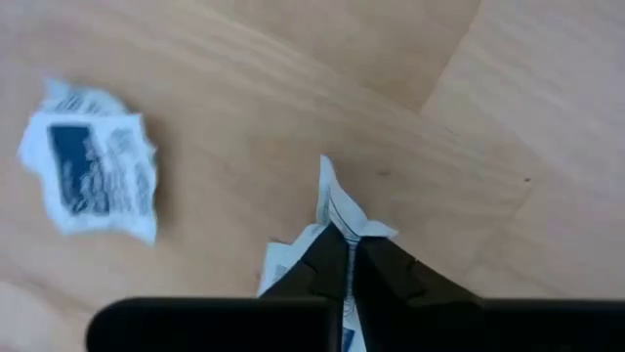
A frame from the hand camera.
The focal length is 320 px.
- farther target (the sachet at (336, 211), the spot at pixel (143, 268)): The spot at pixel (143, 268).
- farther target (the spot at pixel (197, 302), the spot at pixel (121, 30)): The spot at pixel (121, 30).
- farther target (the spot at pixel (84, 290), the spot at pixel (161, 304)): The spot at pixel (84, 290).
